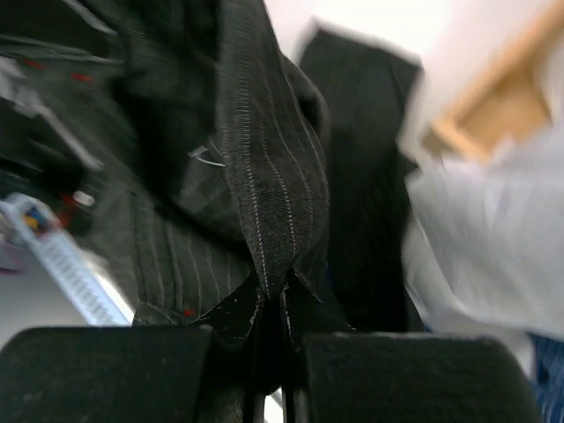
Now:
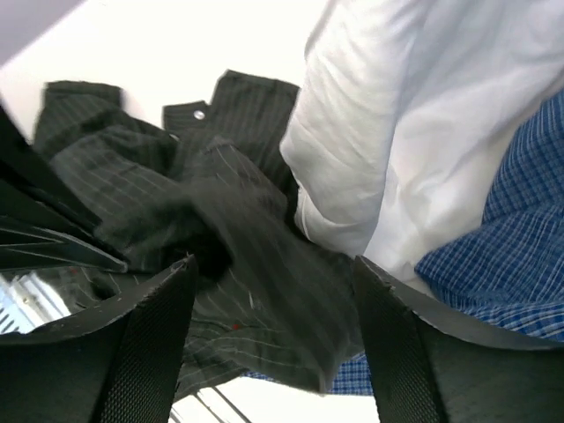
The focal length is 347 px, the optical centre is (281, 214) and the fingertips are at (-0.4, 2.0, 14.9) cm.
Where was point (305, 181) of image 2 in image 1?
[440, 246]
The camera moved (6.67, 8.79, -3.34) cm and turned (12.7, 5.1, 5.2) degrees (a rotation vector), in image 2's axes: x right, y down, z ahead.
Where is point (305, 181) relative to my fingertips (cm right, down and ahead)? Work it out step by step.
Same point in image 1: (440, 246)
Lens distortion: small
Without the rotation = (440, 246) rotated by (-12.7, -5.1, -5.2) degrees = (415, 310)
Parallax in y = 310 - 181 = 129 px
Pixels from centre = 310 - 214 = 96 px
Depth = (focal length * move down - pixels from centre * move ahead) / parallax = (347 * 8.79 - 96 * (-3.34)) / 129 = (3050.13 - (-320.64)) / 129 = 3370.77 / 129 = 26.1 cm
Right of the camera = (x - centre x) * depth / focal length = (305 - 281) * 26.1 / 347 = 1.8 cm
Down from the camera = (y - centre y) * depth / focal length = (181 - 214) * 26.1 / 347 = -2.5 cm
Offset = (right, down, depth) - fingertips = (1.8, -2.5, 26.1) - (-0.4, 2.0, 14.9) = (2.2, -4.5, 11.2) cm
Between the fingers? no
